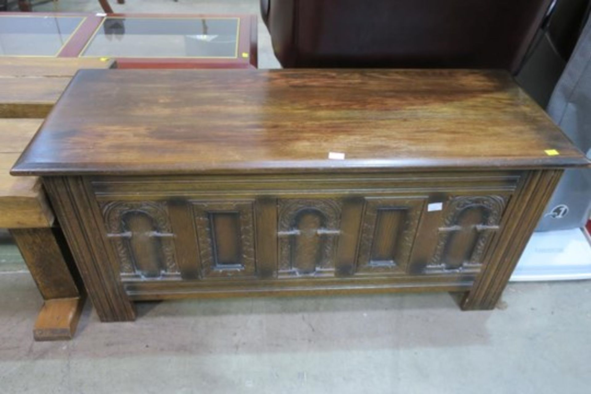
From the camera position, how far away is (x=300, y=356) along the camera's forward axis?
1238 mm

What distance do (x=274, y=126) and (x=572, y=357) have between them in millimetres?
1080

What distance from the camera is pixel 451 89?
122 cm

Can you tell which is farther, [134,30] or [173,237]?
[134,30]

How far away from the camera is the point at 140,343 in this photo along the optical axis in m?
1.25

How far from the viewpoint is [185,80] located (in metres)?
1.24

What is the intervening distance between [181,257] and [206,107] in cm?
40

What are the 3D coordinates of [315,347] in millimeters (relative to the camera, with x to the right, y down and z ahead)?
(58, 438, 1260)

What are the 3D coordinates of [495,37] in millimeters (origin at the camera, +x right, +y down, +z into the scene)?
(581, -465, 1266)

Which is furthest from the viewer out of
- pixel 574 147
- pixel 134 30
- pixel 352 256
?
pixel 134 30

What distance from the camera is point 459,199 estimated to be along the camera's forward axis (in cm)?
108

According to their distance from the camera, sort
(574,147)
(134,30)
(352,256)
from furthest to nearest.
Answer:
1. (134,30)
2. (352,256)
3. (574,147)

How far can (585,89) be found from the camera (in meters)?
1.22

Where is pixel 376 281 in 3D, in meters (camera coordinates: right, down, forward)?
(0.24, 0.25, 1.27)

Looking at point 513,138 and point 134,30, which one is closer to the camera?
point 513,138

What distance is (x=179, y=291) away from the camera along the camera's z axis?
1238 millimetres

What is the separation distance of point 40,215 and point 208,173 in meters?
0.42

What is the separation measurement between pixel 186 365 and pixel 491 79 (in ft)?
3.93

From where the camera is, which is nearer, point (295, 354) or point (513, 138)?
point (513, 138)

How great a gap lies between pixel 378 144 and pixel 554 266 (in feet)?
2.94

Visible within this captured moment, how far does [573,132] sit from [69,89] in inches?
57.7

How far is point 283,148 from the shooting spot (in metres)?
0.98

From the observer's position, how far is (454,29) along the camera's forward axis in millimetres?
1232
